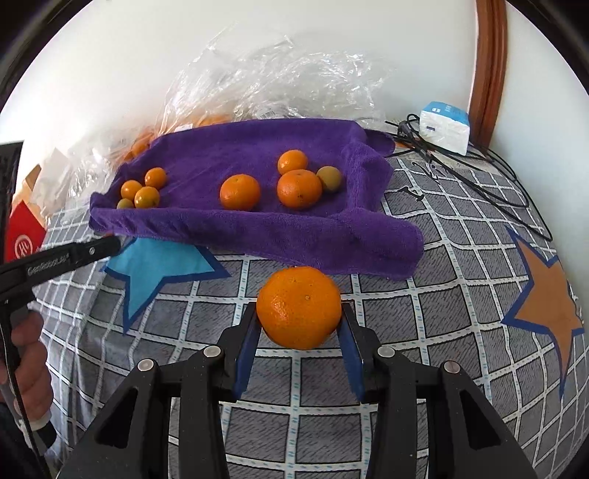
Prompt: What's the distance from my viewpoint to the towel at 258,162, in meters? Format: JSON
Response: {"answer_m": 0.271}

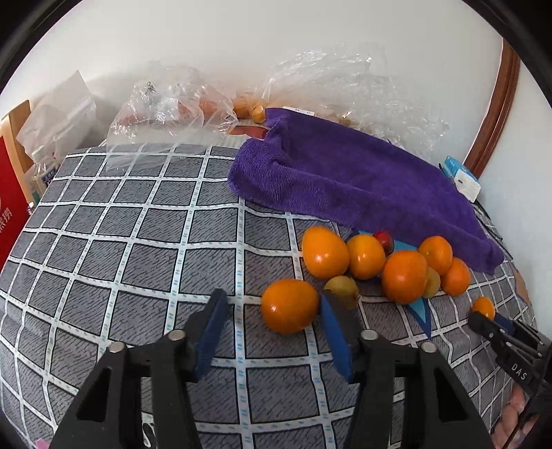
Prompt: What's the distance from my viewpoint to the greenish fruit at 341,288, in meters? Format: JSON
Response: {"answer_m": 0.124}

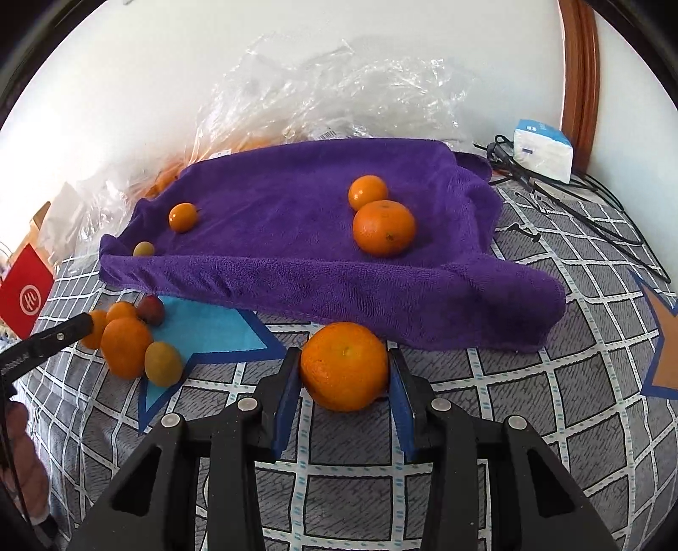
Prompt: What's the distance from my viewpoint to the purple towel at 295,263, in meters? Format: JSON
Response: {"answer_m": 0.128}

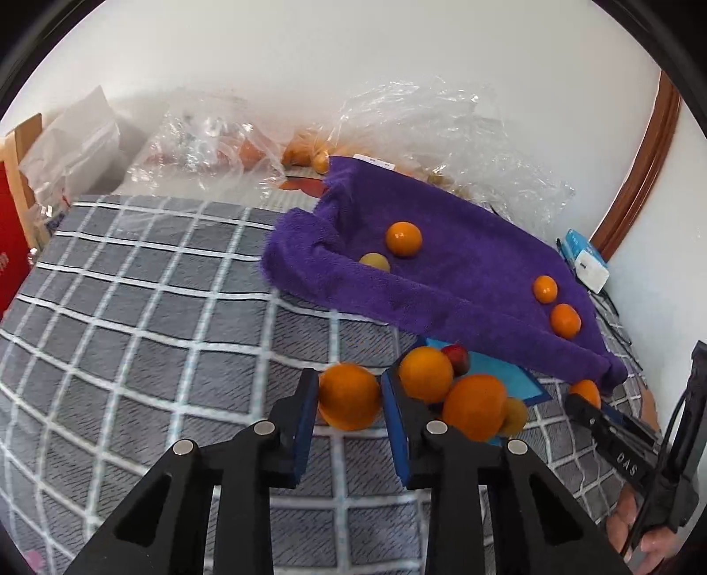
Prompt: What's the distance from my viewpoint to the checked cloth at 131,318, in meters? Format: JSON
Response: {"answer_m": 0.134}

